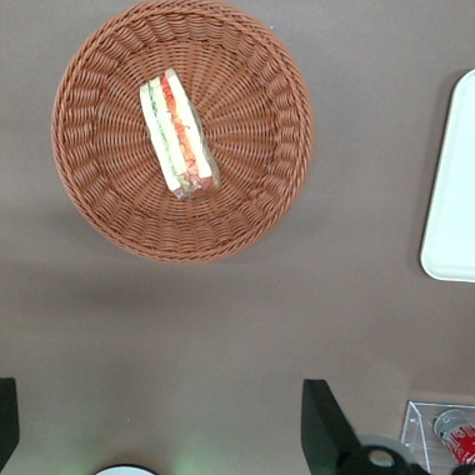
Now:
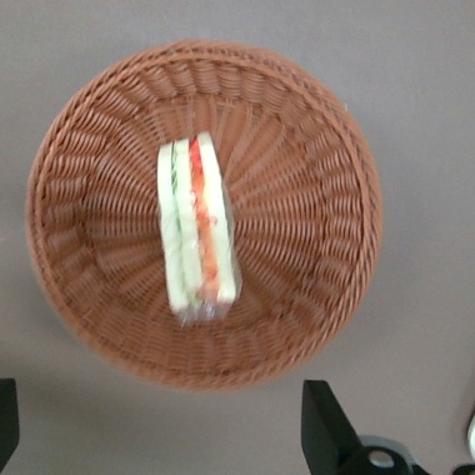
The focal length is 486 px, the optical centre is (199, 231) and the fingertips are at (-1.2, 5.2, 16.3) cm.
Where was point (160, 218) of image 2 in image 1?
[150, 138]
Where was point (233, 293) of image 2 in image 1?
[210, 172]
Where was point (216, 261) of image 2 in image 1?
[194, 153]
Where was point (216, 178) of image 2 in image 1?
[184, 98]
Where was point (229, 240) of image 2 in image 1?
[201, 139]
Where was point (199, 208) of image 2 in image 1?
[175, 121]
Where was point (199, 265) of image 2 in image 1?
[182, 158]
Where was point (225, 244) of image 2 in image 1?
[198, 140]
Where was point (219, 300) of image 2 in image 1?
[200, 177]
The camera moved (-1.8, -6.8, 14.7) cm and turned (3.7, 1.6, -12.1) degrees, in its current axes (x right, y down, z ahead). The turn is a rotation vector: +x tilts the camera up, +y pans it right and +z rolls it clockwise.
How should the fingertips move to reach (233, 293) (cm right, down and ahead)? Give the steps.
In image 1: (210, 172)
Lens distortion: small
With the camera's turn undone = (210, 172) rotated by (-3.7, -1.6, 12.1) degrees = (205, 206)
Parallax in y = 206 - 293 = -87 px
Pixels from centre = 206 - 231 = -25 px
Depth = (focal length * move down - pixels from centre * move ahead) / parallax = (486 * (-6.8) - (-25) * 14.7) / (-87) = (-3304.8 - (-367.5)) / (-87) = -2937.3 / (-87) = 33.8 cm
Right of the camera = (x - centre x) * depth / focal length = (233 - 199) * 33.8 / 486 = 2.4 cm
Down from the camera = (y - centre y) * depth / focal length = (293 - 231) * 33.8 / 486 = 4.3 cm
From the fingertips = (right, down, depth) - fingertips = (2.4, 4.3, 33.8) - (-1.2, 5.2, 16.3) = (3.6, -0.9, 17.5) cm
Between the fingers? no
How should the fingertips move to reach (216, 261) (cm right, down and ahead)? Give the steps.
In image 1: (194, 153)
Lens distortion: small
With the camera's turn undone = (194, 153) rotated by (-3.7, -1.6, 12.1) degrees = (194, 184)
Parallax in y = 184 - 261 = -77 px
Pixels from centre = 184 - 231 = -47 px
Depth = (focal length * move down - pixels from centre * move ahead) / parallax = (486 * (-6.8) - (-47) * 14.7) / (-77) = (-3304.8 - (-690.9)) / (-77) = -2613.9 / (-77) = 33.9 cm
Right of the camera = (x - centre x) * depth / focal length = (216 - 199) * 33.9 / 486 = 1.2 cm
Down from the camera = (y - centre y) * depth / focal length = (261 - 231) * 33.9 / 486 = 2.1 cm
From the fingertips = (right, down, depth) - fingertips = (1.2, 2.1, 33.9) - (-1.2, 5.2, 16.3) = (2.4, -3.1, 17.6) cm
Between the fingers? no
